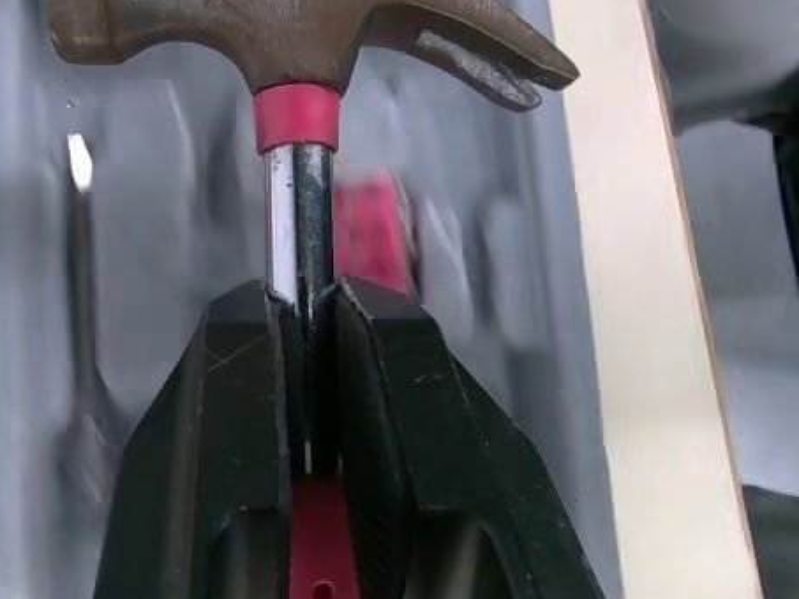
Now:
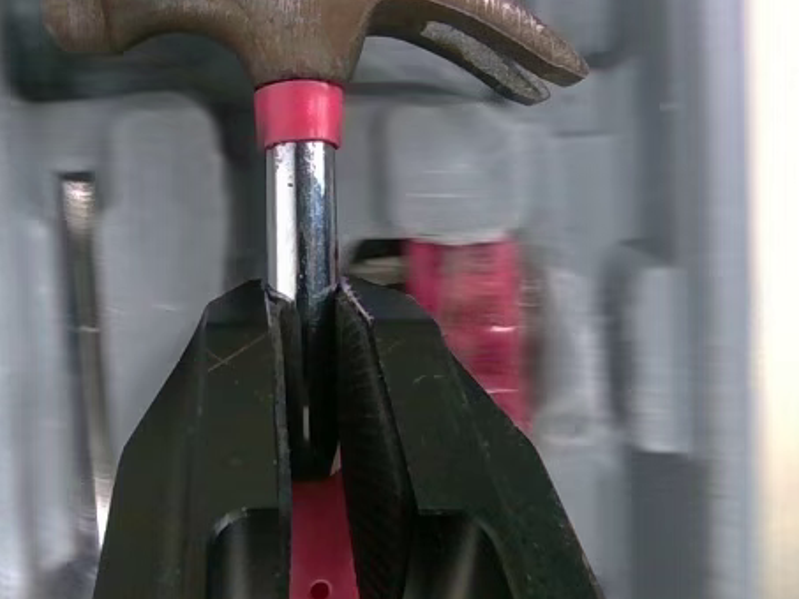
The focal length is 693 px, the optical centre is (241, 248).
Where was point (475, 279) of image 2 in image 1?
[369, 211]
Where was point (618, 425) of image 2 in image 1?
[488, 328]
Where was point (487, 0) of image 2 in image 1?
moved
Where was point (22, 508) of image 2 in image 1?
[28, 383]
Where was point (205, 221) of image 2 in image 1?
[170, 171]
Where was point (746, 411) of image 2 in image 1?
[583, 309]
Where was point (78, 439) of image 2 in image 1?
[73, 334]
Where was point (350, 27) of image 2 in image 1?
moved
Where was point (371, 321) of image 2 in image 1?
on the gripper
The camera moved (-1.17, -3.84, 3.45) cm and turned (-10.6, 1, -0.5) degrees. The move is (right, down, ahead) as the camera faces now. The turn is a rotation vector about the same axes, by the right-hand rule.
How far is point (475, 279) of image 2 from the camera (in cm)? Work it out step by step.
Same point in image 1: (369, 211)
Lens distortion: small
Without the rotation = (369, 211) rotated by (10.6, -1, 0.5) degrees = (361, 81)
Disparity in y = 81 - 279 = -198 px
Pixels from centre = 81 - 248 = -167 px
Depth = (focal length * move down - pixels from centre * move ahead) / disparity = (693 * (-3.84) - (-167) * 3.45) / (-198) = (-2661.12 - (-576.15)) / (-198) = -2084.97 / (-198) = 10.5 cm
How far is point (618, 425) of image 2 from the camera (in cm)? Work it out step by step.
Same point in image 1: (488, 328)
Lens distortion: small
Without the rotation = (488, 328) rotated by (10.6, -1, 0.5) degrees = (473, 201)
Disparity in y = 201 - 425 = -224 px
Pixels from centre = 201 - 248 = -47 px
Depth = (focal length * move down - pixels from centre * move ahead) / disparity = (693 * (-3.84) - (-47) * 3.45) / (-224) = (-2661.12 - (-162.15)) / (-224) = -2498.97 / (-224) = 11.2 cm
